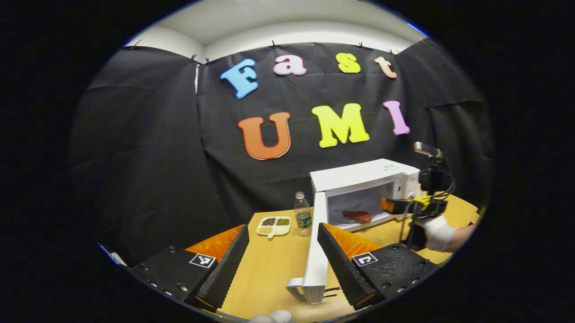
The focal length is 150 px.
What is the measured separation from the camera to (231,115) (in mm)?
766

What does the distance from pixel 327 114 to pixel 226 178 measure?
0.740 metres

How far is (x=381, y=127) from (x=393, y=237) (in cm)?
75.9

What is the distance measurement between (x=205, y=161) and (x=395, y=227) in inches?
39.10

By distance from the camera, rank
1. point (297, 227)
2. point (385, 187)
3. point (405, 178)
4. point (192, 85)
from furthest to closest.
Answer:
point (192, 85) > point (297, 227) > point (385, 187) > point (405, 178)

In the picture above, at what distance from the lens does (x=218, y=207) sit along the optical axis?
2.431ft

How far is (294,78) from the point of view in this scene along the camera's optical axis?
750 mm

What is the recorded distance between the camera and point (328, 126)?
79.4cm

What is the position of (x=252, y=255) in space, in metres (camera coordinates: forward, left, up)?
(0.402, 0.120, -0.370)

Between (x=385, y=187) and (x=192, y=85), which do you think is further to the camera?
(x=192, y=85)

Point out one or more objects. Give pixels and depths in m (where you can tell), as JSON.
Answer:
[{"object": "clear bottle", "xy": [303, 215]}, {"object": "wooden table", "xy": [269, 264], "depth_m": 0.353}, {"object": "divided plate", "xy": [274, 225], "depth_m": 0.584}]

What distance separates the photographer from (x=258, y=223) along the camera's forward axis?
0.631 meters

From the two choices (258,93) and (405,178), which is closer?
(405,178)

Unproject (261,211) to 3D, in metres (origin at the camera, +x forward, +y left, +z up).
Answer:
(0.821, 0.150, -0.323)

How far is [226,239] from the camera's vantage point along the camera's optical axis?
10.4 cm

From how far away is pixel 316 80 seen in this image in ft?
2.460

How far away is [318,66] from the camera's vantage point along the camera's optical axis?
732 millimetres

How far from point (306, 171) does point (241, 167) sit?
1.199 ft
